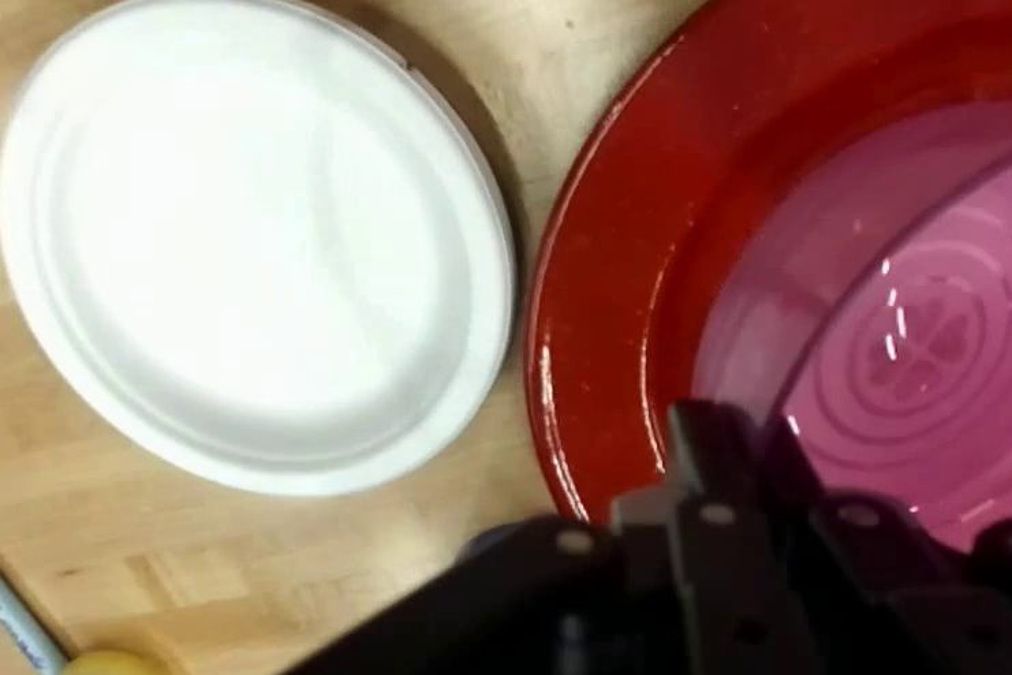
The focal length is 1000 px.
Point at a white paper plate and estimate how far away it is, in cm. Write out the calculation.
Location: (251, 208)
Edge pixels: (12, 119), (500, 363)
Span in pixels = √((500 - 12)² + (363 - 119)²) = 546 px
True span ≈ 15.0 cm
Distance from the camera = focal length × true span / span in pixels = 1000 × 15.0 / 546 = 27.5 cm
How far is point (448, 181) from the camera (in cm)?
26.2
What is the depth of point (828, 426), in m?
0.211
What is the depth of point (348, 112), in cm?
26.9
